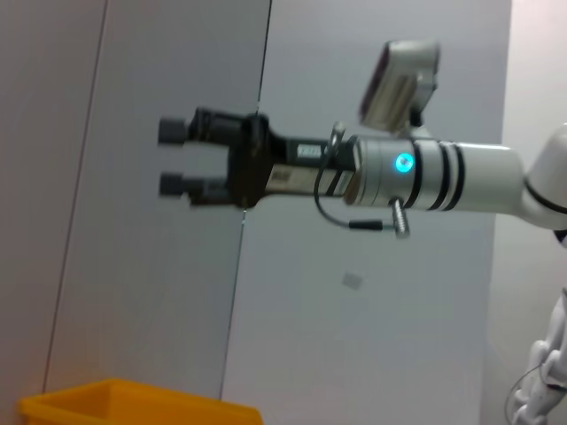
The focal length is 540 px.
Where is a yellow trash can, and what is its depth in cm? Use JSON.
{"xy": [133, 405], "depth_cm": 60.5}
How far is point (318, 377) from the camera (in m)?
0.865
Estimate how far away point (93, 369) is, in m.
0.601
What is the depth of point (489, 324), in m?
2.373
